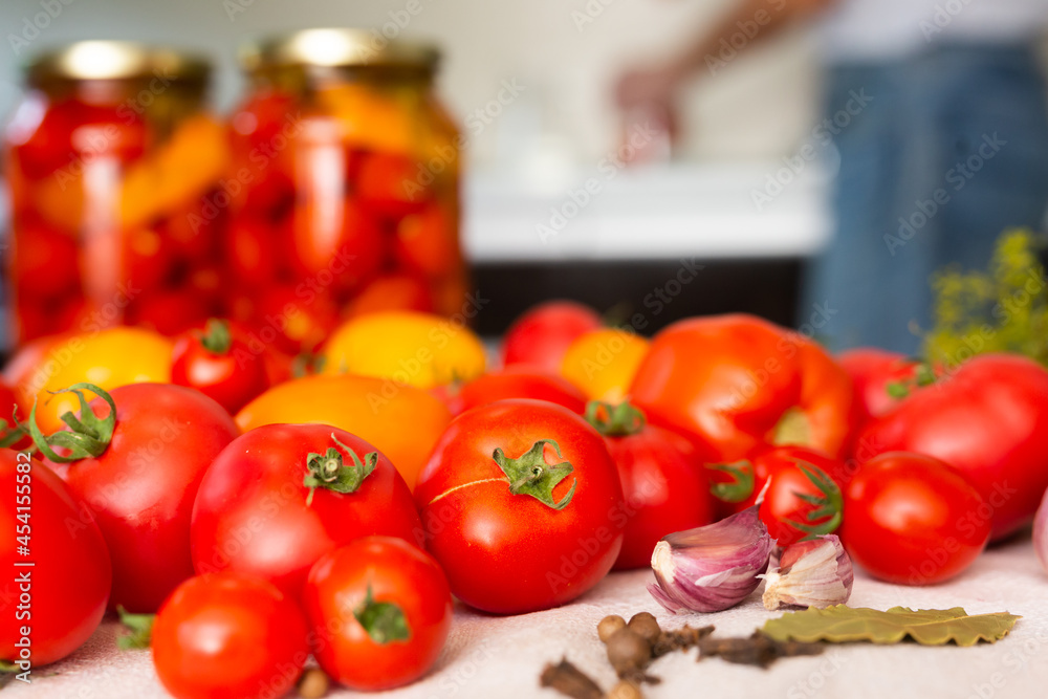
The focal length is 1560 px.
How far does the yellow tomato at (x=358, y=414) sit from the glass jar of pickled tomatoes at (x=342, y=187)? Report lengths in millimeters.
174

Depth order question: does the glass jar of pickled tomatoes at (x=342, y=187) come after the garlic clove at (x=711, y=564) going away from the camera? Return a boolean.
true

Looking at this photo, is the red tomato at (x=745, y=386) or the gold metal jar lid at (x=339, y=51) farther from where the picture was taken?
gold metal jar lid

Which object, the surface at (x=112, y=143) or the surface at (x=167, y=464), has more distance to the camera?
surface at (x=112, y=143)

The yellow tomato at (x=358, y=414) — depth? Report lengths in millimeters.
440

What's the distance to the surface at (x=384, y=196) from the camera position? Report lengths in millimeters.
597

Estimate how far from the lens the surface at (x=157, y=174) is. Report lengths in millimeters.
607

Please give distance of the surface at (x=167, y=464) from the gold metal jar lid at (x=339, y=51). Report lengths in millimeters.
248

